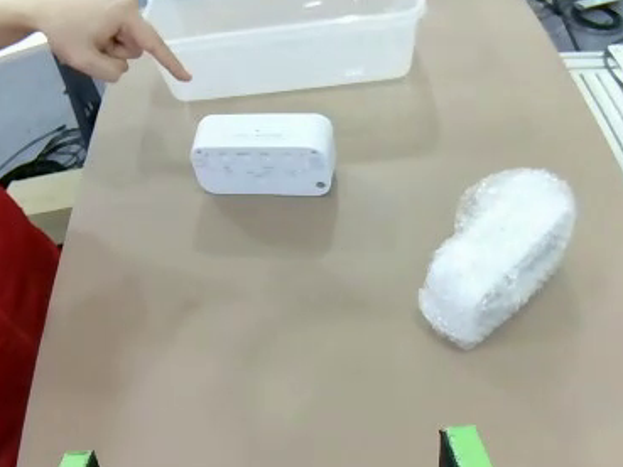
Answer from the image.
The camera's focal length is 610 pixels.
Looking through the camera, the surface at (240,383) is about 0.491 m away.
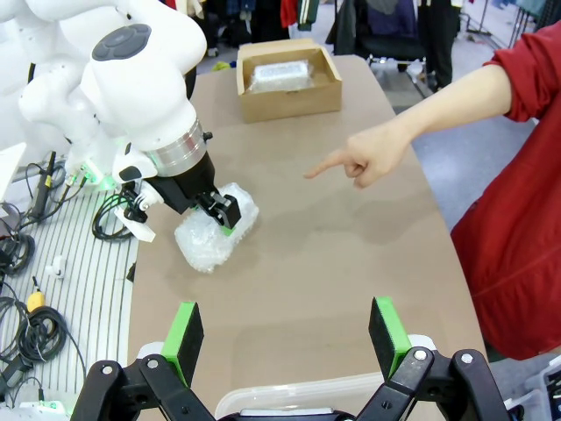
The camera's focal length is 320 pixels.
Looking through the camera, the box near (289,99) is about 0.715 m away.
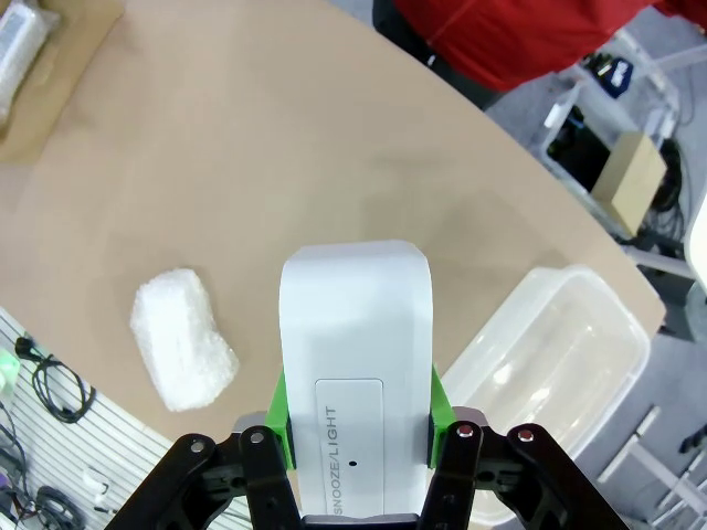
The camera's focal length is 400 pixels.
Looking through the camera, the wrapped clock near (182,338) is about 0.394 m away.
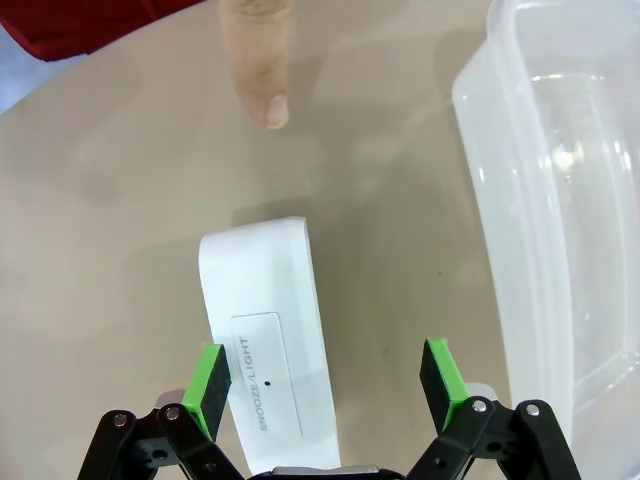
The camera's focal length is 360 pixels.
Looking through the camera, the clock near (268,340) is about 0.152 m away.
